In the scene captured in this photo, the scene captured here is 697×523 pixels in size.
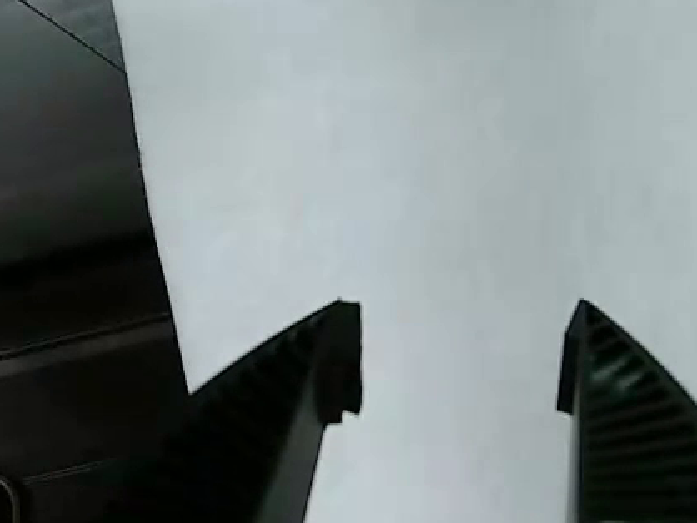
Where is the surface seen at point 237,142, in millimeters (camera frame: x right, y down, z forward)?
(-38, -41, 257)

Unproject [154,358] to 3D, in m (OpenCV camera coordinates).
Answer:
(-0.262, 0.131, 1.053)

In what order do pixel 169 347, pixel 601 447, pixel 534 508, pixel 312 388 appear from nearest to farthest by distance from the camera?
pixel 601 447 < pixel 312 388 < pixel 534 508 < pixel 169 347

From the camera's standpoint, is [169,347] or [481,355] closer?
[481,355]

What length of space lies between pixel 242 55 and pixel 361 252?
80 millimetres

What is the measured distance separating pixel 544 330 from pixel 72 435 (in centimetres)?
96.3

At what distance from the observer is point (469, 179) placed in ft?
0.80

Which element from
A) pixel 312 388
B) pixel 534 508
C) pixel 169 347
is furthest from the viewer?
pixel 169 347

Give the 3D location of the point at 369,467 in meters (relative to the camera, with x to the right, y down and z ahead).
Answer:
(0.007, 0.065, 0.243)

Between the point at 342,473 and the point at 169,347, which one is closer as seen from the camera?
the point at 342,473

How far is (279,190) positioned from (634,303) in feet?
0.40

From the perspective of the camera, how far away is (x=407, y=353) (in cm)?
24.3

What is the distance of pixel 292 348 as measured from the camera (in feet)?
0.40

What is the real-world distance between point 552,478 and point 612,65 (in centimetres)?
13.3

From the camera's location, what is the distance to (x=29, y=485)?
1.08 m

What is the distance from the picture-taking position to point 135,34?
265 millimetres

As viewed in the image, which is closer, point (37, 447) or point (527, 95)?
point (527, 95)

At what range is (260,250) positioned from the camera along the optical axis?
0.25 m

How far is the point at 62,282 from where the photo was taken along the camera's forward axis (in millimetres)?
1081

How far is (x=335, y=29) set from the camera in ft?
0.83

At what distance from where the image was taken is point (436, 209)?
0.24 meters

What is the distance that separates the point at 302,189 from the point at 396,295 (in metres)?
0.05

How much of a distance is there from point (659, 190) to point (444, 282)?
0.07 m
